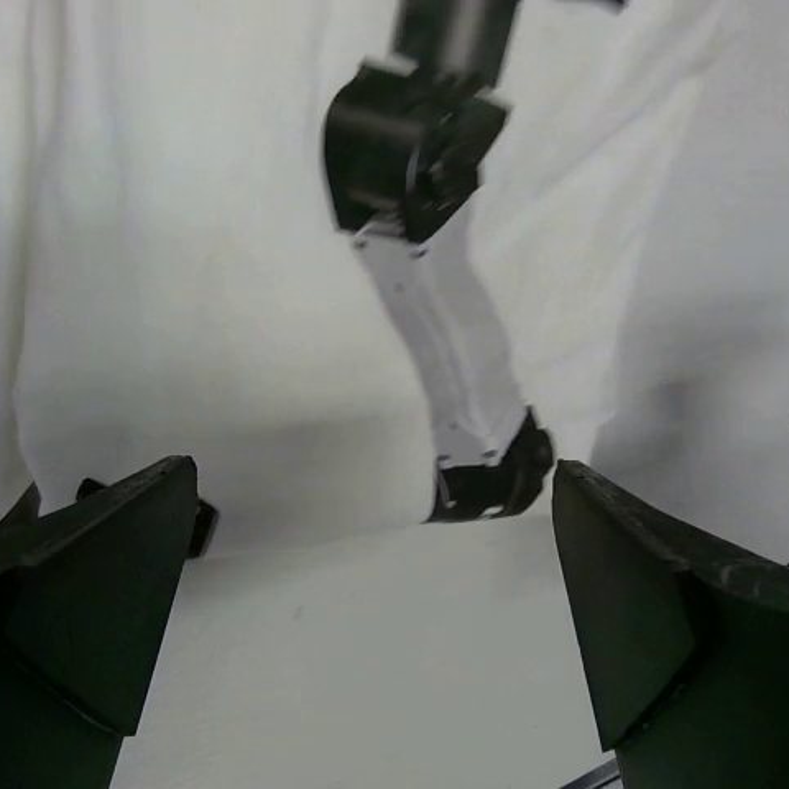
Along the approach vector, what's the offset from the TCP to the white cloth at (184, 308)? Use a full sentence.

The axial distance from the jaws to the white cloth at (184, 308) is 8.0 cm.

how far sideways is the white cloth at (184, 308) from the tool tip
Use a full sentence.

Seen from the wrist camera, the white cloth at (184, 308) is offset from the fingertips by 6.6 cm left.

